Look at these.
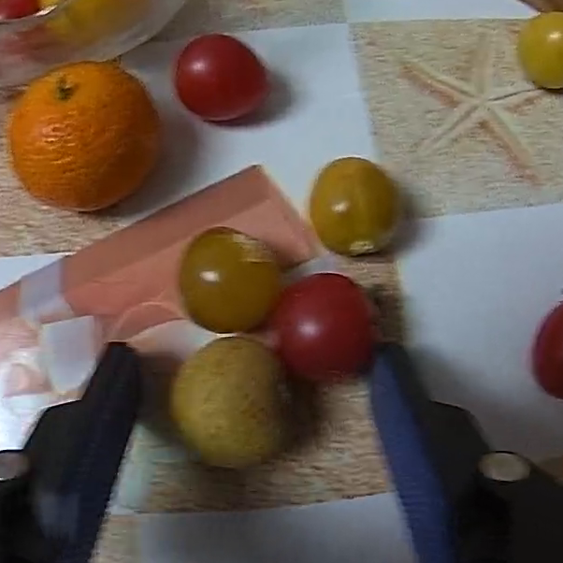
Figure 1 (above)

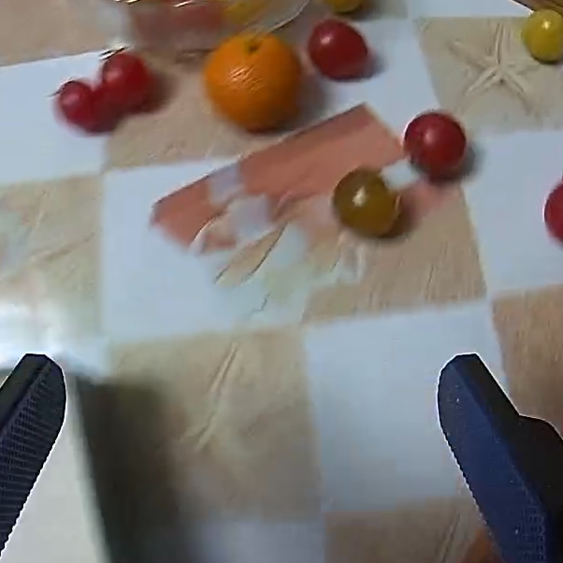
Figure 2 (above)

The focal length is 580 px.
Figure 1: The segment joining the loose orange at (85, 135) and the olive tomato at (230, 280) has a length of 1.8 inches.
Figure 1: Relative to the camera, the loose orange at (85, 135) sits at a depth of 4.8 inches.
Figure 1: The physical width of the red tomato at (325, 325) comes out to 0.9 inches.
